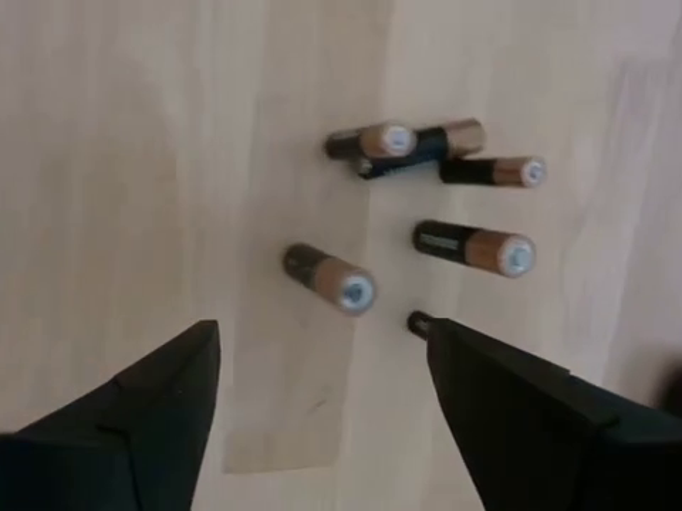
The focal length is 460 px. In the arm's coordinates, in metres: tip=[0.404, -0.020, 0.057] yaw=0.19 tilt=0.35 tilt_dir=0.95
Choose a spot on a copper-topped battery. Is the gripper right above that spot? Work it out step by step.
Copper-topped battery: pixel (520, 172)
Spot straight below the gripper: (271, 293)
Error right in the picture ≈ 0.069 m
Error up in the picture ≈ 0.042 m
Picture right, in the arm's axes = (cos(yaw), sin(yaw)) = (cos(0.19), sin(0.19)) = (0.982, 0.189)
Picture up, in the arm's axes = (-sin(yaw), cos(yaw)) = (-0.189, 0.982)
Move = error right × picture right + error up × picture up = 0.069 × (0.982, 0.189) + 0.042 × (-0.189, 0.982) = (0.060, 0.054) m
Target = tip + move = (0.404, -0.020) + (0.060, 0.054) = (0.464, 0.034) m
Length of the move = √(0.060² + 0.054²) = 0.081 m
Lined up (within 0.02 m)? 0.081 ≥ 0.02, so no
